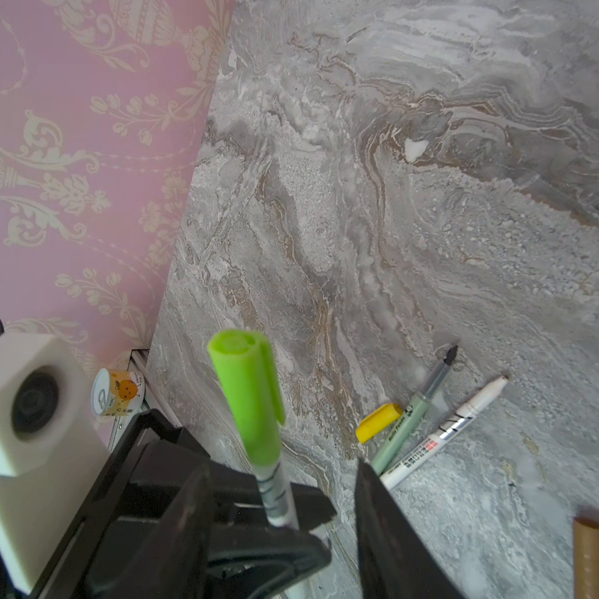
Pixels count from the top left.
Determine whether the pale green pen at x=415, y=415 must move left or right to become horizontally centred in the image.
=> Left
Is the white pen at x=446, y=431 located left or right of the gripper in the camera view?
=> Right
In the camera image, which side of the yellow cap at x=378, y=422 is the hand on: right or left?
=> Left
